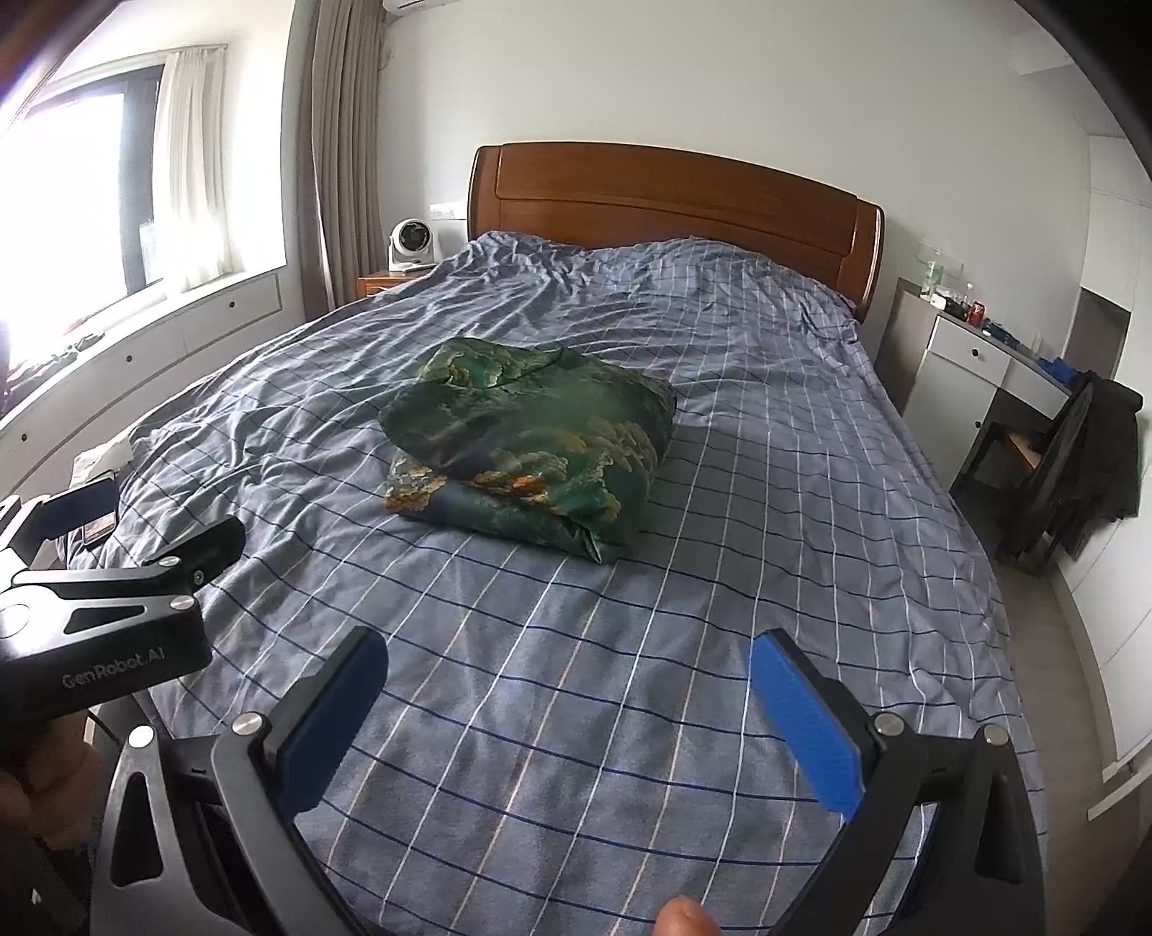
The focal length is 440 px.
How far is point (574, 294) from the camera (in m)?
1.31
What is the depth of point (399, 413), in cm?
41.2
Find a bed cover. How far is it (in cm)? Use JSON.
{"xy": [566, 755], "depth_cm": 25.4}
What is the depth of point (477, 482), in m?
0.41
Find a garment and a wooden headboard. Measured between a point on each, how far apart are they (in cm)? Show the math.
Garment: at (518, 443), depth ≈ 41.5 cm
Wooden headboard: at (569, 193), depth ≈ 162.2 cm
Offset in the image plane ≈ 130.1 cm
Depth offset = 162.2 - 41.5 = 120.7 cm
Total distance = sqrt(offset in the image plane^2 + depth offset^2) = sqrt(130.1^2 + 120.7^2) = 177.5 cm
